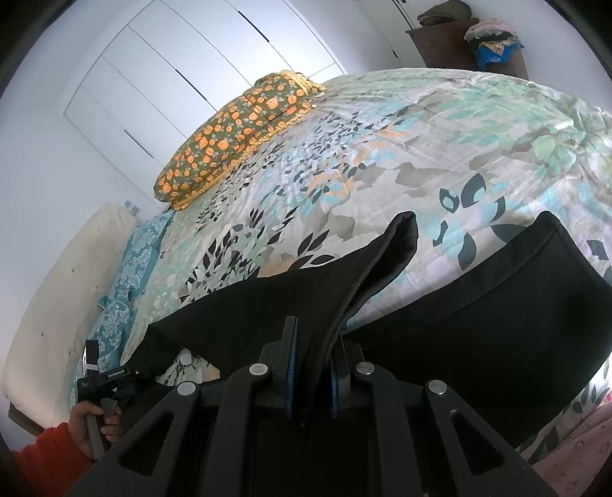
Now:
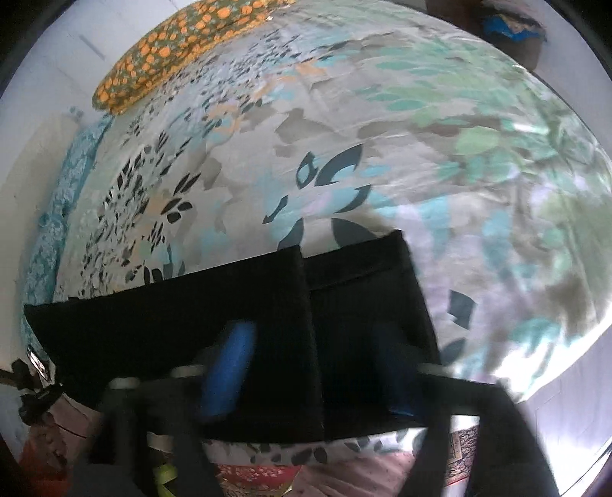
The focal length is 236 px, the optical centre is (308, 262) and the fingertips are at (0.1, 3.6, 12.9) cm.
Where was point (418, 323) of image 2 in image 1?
[585, 266]
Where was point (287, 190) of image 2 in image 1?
[441, 217]
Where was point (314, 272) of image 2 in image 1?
[504, 263]
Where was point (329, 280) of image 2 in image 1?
[519, 263]
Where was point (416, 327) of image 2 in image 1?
[586, 269]
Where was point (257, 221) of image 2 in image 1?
[427, 246]
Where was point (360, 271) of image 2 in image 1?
[536, 248]
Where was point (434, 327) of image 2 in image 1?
[593, 266]
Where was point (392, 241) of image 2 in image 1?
[546, 219]
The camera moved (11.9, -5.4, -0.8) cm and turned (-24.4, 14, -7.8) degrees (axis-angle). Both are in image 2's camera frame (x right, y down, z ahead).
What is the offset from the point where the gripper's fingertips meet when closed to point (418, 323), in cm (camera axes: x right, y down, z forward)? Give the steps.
In image 1: (585, 266)
Lens distortion: too large to triangulate
Estimated depth ~ 13.6 cm
Right of the camera ~ 7.0 cm
Down from the camera ~ 3.9 cm
Offset = (right, down, depth) - fingertips = (7.0, 3.9, 13.6) - (0.1, 3.6, 12.9) = (6.9, 0.3, 0.7) cm
If I closed now, would that point be between the fingertips? no
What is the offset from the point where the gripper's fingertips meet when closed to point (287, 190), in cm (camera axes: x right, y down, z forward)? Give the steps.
In image 1: (441, 217)
Lens distortion: too large to triangulate
Estimated depth ~ 21.7 cm
Right of the camera ~ -2.1 cm
Down from the camera ~ -6.9 cm
Offset = (right, down, depth) - fingertips = (-2.1, -6.9, 21.7) - (0.1, 3.6, 12.9) = (-2.2, -10.5, 8.8) cm
If I closed now, would that point be between the fingertips? no
